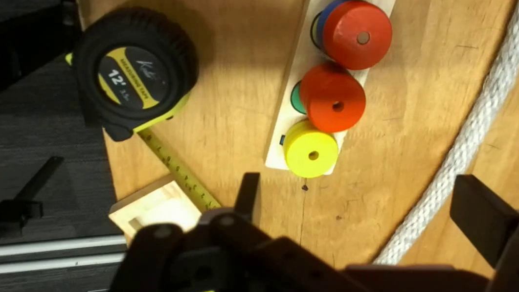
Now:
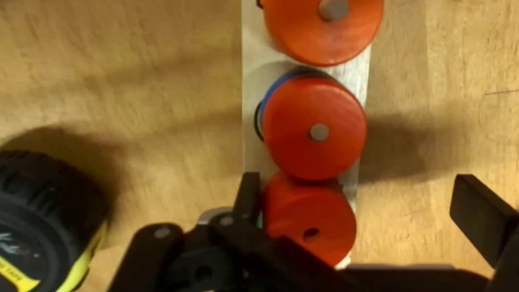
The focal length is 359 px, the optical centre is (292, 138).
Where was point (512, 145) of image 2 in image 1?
[464, 85]
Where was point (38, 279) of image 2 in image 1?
[158, 100]
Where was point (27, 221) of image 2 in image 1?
[165, 57]
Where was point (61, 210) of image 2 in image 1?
[185, 55]
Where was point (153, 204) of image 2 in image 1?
[222, 75]
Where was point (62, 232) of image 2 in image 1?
[184, 70]
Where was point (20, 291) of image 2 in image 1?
[143, 106]
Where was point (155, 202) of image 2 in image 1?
[225, 73]
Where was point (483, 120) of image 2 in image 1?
[451, 63]
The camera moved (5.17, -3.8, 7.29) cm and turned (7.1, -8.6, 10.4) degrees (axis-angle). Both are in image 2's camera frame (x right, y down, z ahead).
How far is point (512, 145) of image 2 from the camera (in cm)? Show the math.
Match in image 1: (464, 85)
Lens distortion: small
Without the rotation = (464, 85) rotated by (-7.1, 8.6, -10.4) degrees = (522, 90)
Parallax in y = 90 - 145 = -55 px
Pixels from centre = 90 - 138 = -48 px
Depth = (focal length · move down - pixels from centre · move ahead) / parallax = (359 · (-3.8) - (-48) · 7.29) / (-55) = (-1364.2 - (-349.92)) / (-55) = -1014.28 / (-55) = 18.4 cm
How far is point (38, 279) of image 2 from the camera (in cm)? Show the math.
Match in image 1: (158, 100)
Lens distortion: small
Without the rotation = (158, 100) rotated by (-7.1, 8.6, -10.4) degrees = (216, 164)
Parallax in x = 216 - 38 = 178 px
Pixels from centre = 216 - 292 = -76 px
Depth = (focal length · move right - pixels from centre · move ahead) / parallax = (359 · 5.17 - (-76) · 7.29) / 178 = (1856.03 - (-554.04)) / 178 = 2410.07 / 178 = 13.5 cm
